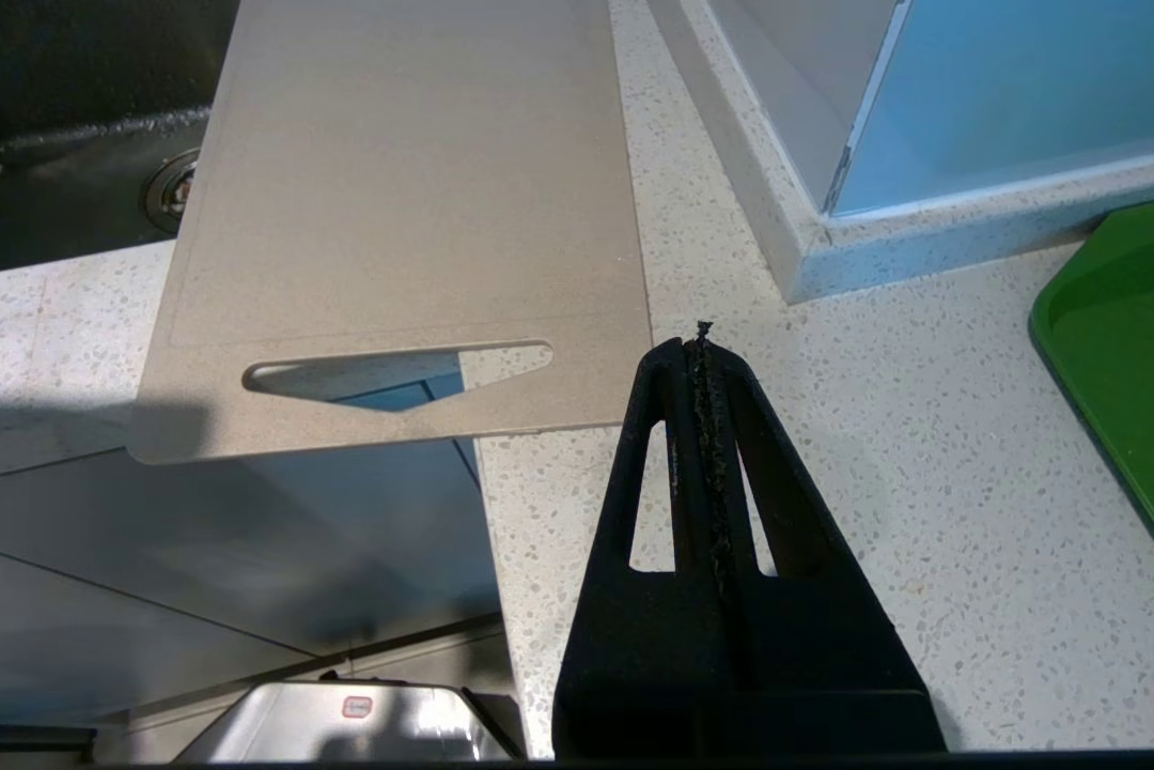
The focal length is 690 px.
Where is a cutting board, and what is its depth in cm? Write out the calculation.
Position in the image: (407, 222)
Edges: (181, 233), (631, 195)
Size in pixels = sqrt((631 - 181)^2 + (233 - 195)^2) = 452 px
Physical size ≈ 24.7 cm
Depth = focal length * physical size / size in pixels = 690 * 24.7 / 452 = 37.7 cm
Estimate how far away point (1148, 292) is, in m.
0.36
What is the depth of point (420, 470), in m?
0.49
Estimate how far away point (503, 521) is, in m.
0.30
